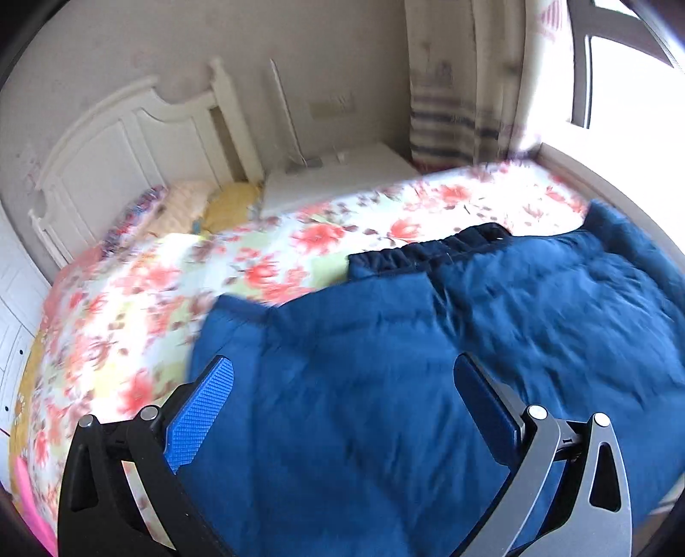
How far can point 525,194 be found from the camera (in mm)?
373

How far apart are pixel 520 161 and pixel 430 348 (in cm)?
49.7

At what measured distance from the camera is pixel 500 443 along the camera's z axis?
0.213 ft

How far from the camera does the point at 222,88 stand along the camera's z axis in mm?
707

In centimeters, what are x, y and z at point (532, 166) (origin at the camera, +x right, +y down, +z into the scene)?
(41.3, -25.7, 42.5)

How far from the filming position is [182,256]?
0.422 metres

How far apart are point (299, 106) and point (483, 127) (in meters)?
0.687

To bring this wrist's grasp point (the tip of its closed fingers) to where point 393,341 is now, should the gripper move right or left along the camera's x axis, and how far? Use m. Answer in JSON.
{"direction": "right", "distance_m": 0.043}

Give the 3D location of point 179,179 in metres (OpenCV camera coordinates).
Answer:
(-0.707, -0.454, 0.925)

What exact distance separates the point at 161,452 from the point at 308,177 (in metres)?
0.947

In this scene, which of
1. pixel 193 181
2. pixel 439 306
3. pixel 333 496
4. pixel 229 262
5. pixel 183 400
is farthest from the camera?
pixel 193 181

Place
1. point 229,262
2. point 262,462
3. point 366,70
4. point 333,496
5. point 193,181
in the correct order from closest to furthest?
1. point 333,496
2. point 262,462
3. point 229,262
4. point 366,70
5. point 193,181

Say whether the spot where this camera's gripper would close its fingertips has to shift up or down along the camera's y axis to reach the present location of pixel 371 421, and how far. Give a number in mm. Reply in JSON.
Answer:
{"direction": "down", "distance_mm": 68}

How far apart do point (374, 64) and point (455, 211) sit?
33.83 inches

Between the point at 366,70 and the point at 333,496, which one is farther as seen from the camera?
the point at 366,70

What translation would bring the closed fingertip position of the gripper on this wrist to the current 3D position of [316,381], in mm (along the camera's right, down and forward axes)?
(-21, 46, 79)

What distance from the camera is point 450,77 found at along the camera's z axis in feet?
1.904

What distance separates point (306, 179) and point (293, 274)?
2.139 ft

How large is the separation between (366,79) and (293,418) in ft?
3.682

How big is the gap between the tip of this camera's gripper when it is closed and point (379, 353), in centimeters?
9.0

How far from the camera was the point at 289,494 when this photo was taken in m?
0.151

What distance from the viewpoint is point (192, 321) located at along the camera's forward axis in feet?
1.024

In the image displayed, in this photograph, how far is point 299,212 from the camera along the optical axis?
435 mm

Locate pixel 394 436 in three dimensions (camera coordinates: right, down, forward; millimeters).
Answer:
(38, 112, 169)

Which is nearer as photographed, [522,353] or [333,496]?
[333,496]

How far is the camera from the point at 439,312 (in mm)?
230

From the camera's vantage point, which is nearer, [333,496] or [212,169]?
[333,496]
